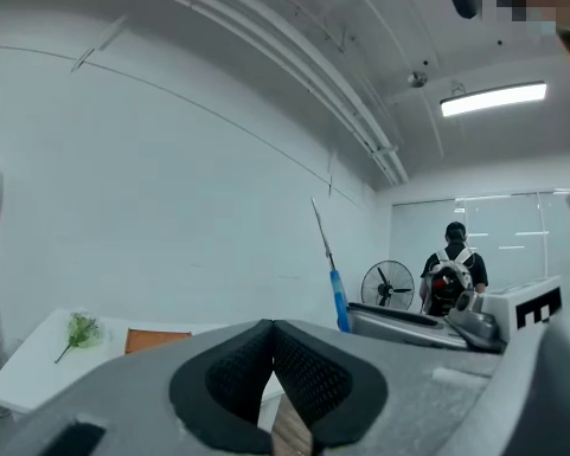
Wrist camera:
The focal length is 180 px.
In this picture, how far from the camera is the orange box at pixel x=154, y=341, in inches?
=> Around 17.4 in.
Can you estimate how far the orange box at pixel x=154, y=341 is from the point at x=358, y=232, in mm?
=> Somewhere around 2402 mm.
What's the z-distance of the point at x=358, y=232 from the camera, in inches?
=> Depth: 92.5 in.
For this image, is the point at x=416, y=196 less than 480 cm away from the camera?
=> Yes.
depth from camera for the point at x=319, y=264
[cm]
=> About 177.3 cm.
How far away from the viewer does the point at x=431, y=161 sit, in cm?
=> 231.8 cm.
